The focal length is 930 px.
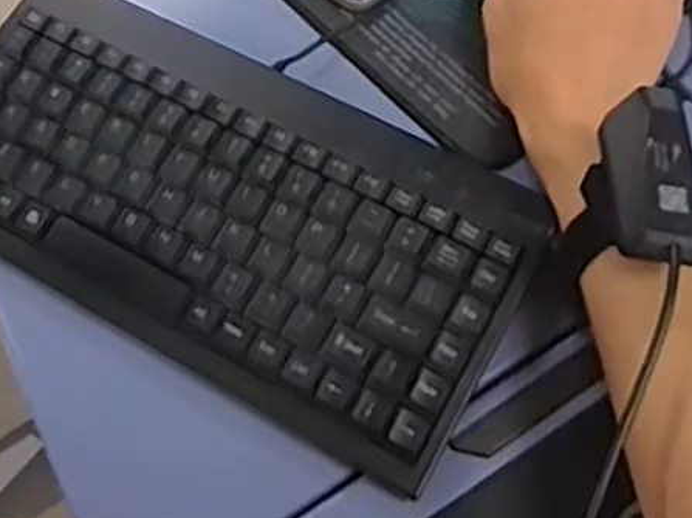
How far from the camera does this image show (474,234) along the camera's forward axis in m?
0.421

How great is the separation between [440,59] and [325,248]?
132mm

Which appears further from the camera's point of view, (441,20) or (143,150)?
(441,20)

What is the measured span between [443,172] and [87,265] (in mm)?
172

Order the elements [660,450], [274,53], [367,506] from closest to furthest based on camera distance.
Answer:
[660,450]
[367,506]
[274,53]

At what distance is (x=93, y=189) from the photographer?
17.16 inches

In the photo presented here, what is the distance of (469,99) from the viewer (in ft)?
1.564

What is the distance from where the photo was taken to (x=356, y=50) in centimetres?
48.8

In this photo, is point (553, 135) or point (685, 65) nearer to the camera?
point (553, 135)

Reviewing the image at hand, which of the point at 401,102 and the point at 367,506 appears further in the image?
the point at 401,102

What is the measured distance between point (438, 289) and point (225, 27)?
0.187 m

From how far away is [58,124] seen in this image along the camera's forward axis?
0.447m

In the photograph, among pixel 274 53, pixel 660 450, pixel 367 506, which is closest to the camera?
pixel 660 450

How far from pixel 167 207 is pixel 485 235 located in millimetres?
146

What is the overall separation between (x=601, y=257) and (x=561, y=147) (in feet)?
0.208

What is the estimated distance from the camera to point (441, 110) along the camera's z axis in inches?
18.81

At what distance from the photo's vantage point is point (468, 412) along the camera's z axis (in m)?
0.418

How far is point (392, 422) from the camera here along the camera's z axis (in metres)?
0.395

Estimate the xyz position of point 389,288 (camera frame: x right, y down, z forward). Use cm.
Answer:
(1.9, 1.3, 41.5)

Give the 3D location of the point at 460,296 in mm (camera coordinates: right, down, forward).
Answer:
(49, 16, 411)

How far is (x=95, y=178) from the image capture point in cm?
43.7

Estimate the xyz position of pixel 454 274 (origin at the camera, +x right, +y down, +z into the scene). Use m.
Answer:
(0.047, 0.006, 0.414)
